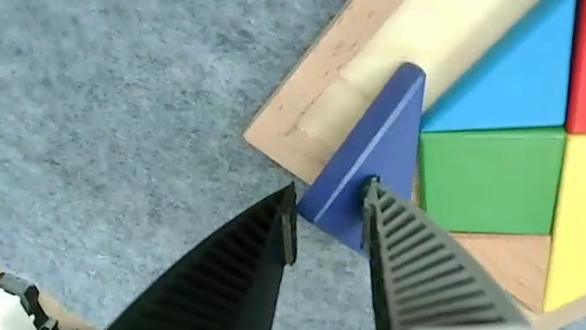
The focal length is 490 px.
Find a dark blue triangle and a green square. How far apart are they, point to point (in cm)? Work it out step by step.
Dark blue triangle: at (381, 148), depth: about 12.2 cm
Green square: at (491, 181), depth: about 13.3 cm
Difference across the image: about 3.3 cm
Depth difference = 13.3 - 12.2 = 1.1 cm
Distance = sqrt(difference across the image^2 + depth difference^2) = sqrt(3.3^2 + 1.1^2) = 3.5 cm
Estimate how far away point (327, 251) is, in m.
0.173
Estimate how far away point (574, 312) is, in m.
0.155
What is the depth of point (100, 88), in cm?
15.2
